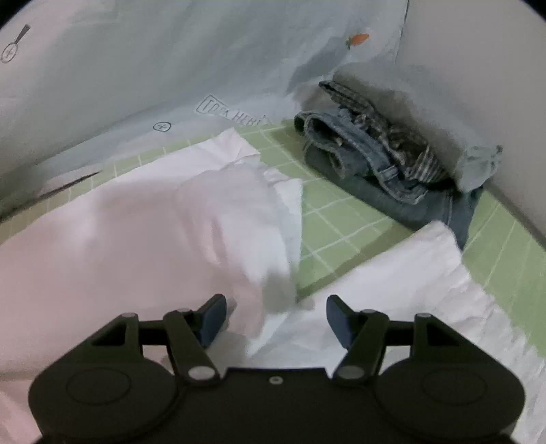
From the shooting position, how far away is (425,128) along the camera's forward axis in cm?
24.2

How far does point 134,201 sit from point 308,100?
381 millimetres

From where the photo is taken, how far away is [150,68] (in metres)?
0.260

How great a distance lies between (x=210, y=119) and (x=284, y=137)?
127 mm

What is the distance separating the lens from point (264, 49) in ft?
1.115

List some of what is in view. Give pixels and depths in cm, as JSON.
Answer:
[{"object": "folded jeans", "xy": [385, 177], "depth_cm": 27.1}, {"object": "white cloth", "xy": [153, 246], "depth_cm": 22.0}]

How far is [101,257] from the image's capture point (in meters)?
0.204

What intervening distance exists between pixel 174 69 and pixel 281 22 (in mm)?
191

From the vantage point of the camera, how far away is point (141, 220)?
0.786 ft

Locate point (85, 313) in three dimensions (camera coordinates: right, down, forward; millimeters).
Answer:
(-163, 66, 163)

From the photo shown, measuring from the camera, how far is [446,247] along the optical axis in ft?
0.730

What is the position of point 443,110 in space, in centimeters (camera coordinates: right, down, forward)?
(23.5, -17.7, 27.1)

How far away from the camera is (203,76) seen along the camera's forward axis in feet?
1.066

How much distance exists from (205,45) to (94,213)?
27.6 cm

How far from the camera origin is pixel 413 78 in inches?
13.41

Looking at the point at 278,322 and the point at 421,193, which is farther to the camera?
the point at 421,193

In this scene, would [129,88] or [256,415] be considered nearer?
[256,415]

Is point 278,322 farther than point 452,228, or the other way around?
point 452,228
